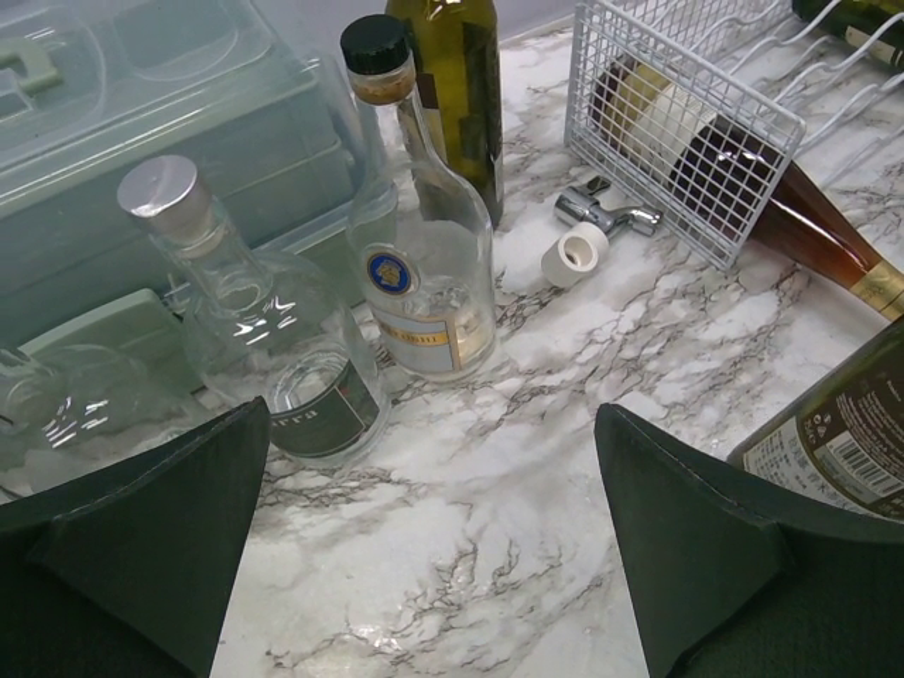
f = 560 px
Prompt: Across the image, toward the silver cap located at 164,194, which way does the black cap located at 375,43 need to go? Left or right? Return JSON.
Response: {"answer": "left"}

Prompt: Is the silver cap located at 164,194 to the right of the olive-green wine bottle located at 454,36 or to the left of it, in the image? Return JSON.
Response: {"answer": "left"}

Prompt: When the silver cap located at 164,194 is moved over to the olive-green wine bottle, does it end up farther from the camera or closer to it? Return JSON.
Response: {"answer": "farther"}

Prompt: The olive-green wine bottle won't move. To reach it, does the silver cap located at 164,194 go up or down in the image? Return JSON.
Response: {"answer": "up"}

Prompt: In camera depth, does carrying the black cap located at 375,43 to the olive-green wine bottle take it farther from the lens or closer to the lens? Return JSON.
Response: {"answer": "farther"}

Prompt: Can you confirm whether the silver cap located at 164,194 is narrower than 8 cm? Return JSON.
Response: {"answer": true}

